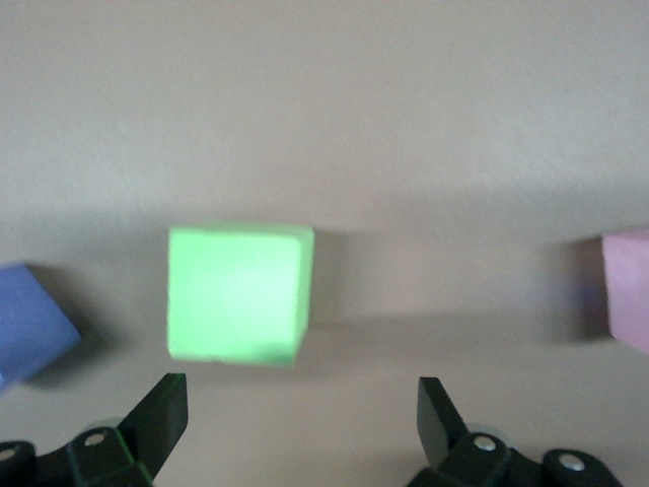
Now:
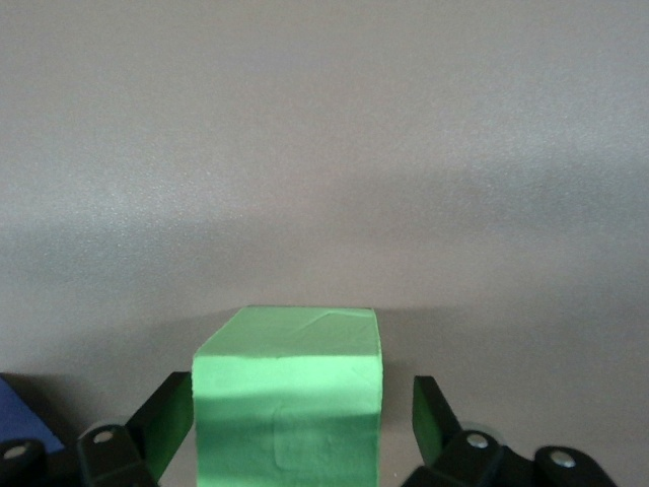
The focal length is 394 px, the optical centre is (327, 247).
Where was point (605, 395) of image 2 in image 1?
[485, 307]
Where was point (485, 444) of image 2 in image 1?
on the gripper
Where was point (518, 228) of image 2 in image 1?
[427, 174]
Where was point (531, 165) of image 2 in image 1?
[439, 127]
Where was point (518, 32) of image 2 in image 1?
[435, 25]
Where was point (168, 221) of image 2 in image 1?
[162, 151]
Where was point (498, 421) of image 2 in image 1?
[404, 323]
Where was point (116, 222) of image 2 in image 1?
[122, 149]
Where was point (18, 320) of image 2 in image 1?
[42, 221]
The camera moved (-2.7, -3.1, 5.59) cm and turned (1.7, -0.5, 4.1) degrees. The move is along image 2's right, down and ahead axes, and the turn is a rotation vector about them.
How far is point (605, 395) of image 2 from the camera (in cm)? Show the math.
Same point in image 1: (485, 307)
Lens distortion: small
Corrected for the turn = (485, 307) rotated by (-1.7, 0.5, -4.1) degrees = (494, 308)
Parallax in x = 494 - 605 = -111 px
Pixels from centre = 494 - 327 = 167 px
Depth = (focal length * move right - pixels from centre * move ahead) / parallax = (394 * (-2.7) - 167 * 5.59) / (-111) = (-1063.8 - 933.53) / (-111) = -1997.33 / (-111) = 18.0 cm
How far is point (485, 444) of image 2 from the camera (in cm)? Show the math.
Same point in image 1: it moves with the camera, so can't triangulate
Depth ~ 10.3 cm
